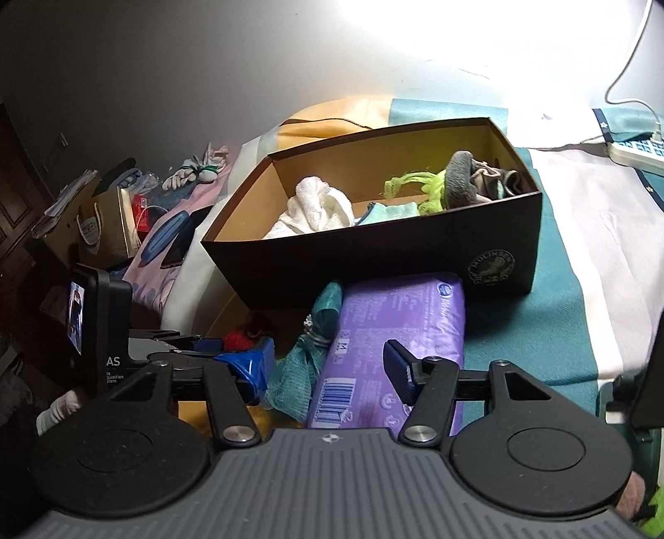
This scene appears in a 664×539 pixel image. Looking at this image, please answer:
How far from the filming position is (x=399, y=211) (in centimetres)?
37.9

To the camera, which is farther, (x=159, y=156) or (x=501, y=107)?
(x=159, y=156)

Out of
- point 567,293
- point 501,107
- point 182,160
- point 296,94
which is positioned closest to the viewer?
point 567,293

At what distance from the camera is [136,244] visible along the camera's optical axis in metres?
0.66

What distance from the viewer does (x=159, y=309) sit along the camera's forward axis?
1.572ft

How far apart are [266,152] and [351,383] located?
1.653 ft

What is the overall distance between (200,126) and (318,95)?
383mm

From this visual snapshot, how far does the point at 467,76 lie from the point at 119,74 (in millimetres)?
1028

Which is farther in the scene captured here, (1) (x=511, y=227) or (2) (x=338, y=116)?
(2) (x=338, y=116)

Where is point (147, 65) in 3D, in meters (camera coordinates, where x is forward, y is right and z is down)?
(0.646, -0.554, -0.608)

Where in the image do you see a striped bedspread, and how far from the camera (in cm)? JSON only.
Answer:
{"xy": [556, 332], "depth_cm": 21.7}

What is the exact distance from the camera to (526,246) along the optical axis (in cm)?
22.1

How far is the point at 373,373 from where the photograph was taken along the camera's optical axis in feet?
0.62

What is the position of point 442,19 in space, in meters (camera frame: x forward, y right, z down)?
(0.404, 0.204, -0.464)

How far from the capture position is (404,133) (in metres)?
0.38

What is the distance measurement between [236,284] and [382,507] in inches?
12.57

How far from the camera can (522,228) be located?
0.21 metres

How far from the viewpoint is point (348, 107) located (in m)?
0.57
